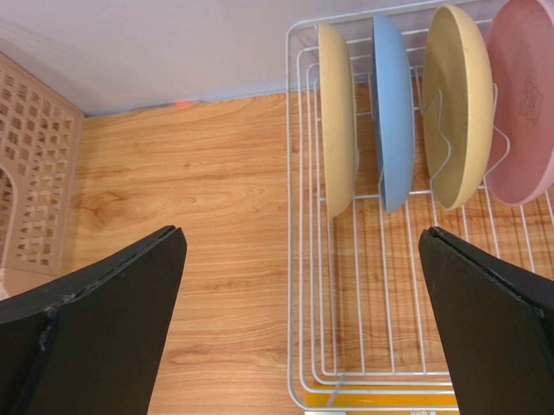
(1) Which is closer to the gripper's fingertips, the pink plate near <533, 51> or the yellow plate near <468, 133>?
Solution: The yellow plate
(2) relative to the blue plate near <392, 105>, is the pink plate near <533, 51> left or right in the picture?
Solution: Right
